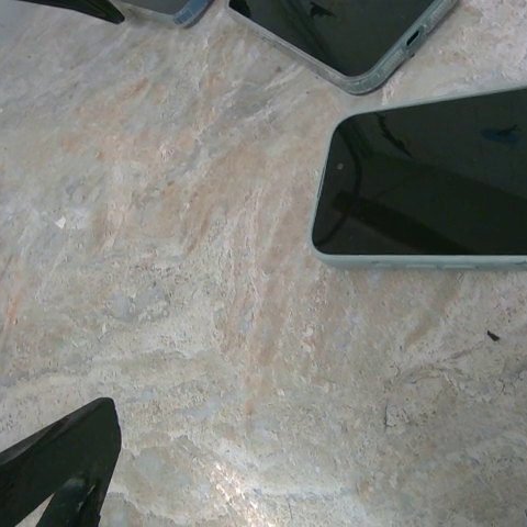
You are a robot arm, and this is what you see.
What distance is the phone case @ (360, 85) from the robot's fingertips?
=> That's about 166 millimetres.
